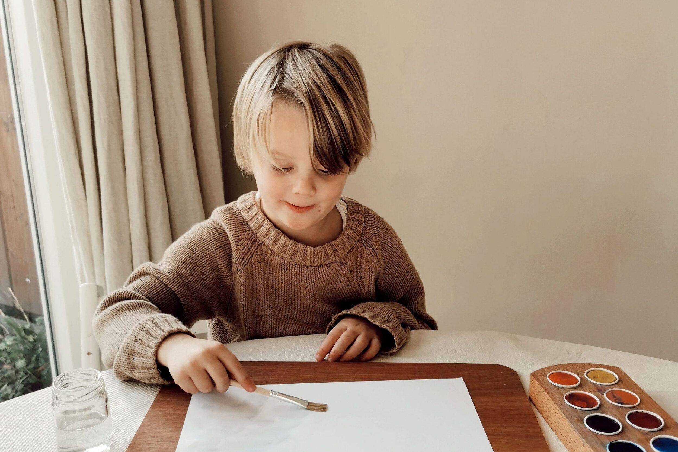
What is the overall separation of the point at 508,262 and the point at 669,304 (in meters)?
0.40

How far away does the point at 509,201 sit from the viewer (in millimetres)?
1449

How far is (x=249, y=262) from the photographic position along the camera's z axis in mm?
892

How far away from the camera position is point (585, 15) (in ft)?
4.16

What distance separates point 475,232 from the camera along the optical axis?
1506 mm

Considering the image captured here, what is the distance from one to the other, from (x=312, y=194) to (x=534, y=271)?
925 mm

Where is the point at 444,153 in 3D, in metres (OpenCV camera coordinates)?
(0.29, -0.20, 1.46)

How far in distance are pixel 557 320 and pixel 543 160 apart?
452 mm

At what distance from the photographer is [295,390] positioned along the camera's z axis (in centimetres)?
66

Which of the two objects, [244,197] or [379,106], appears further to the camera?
[379,106]

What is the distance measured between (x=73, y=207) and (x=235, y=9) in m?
0.70

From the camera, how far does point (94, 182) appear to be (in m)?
1.25

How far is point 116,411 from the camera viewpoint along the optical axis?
24.7 inches

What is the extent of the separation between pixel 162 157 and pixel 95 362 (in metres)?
0.55

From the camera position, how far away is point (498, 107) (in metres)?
1.39

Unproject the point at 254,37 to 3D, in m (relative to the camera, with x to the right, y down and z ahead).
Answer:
(-0.24, -0.53, 1.52)

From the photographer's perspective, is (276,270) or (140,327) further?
(276,270)

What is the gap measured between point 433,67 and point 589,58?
373mm

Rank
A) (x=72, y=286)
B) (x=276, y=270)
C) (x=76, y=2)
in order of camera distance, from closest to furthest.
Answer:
(x=276, y=270) → (x=76, y=2) → (x=72, y=286)

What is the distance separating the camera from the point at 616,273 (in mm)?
1398

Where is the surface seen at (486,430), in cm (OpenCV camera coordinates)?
(16, 22, 59)

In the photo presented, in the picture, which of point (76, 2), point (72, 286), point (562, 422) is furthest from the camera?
point (72, 286)
